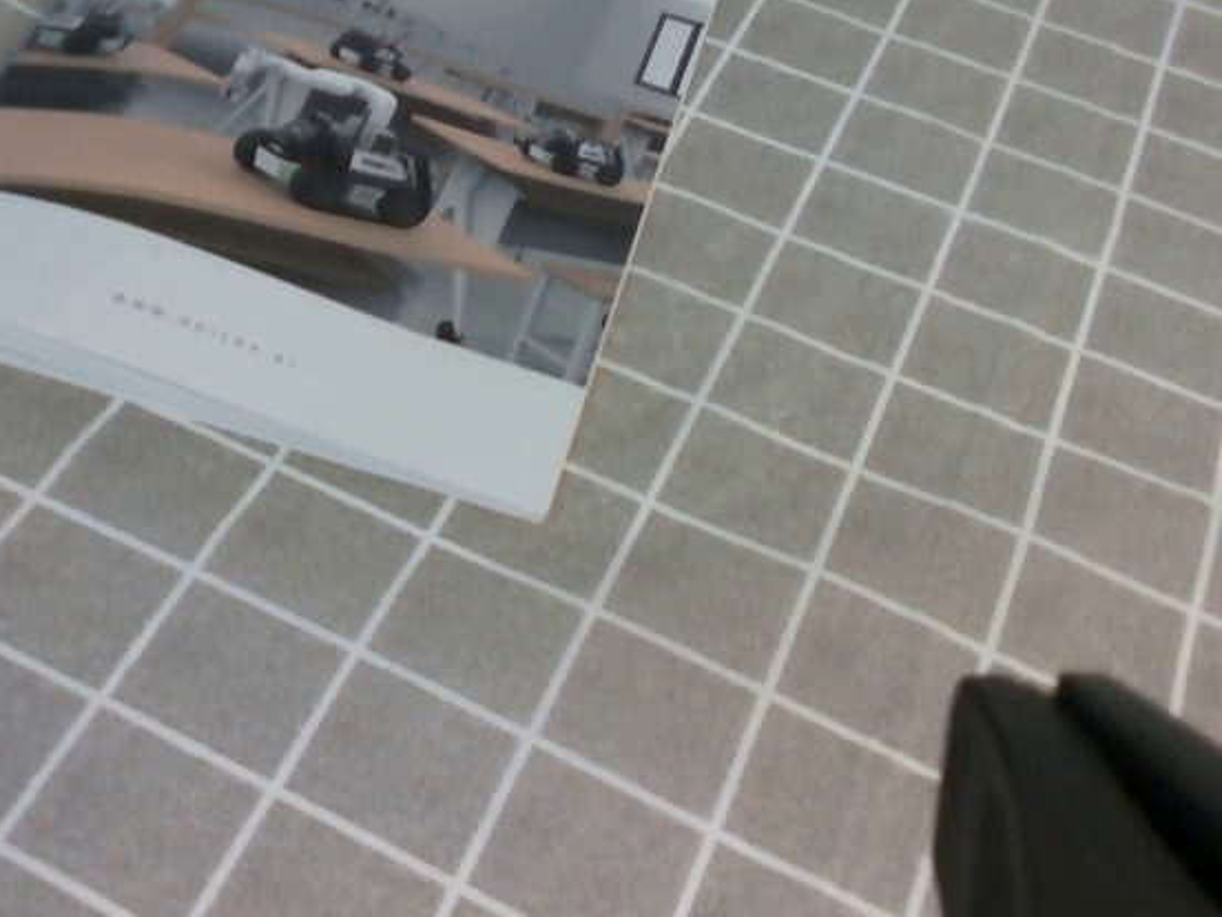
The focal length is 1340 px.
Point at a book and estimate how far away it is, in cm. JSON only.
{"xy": [299, 187], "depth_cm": 41.2}
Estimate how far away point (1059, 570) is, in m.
0.370
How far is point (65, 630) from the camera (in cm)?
33.3
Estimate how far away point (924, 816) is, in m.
0.327
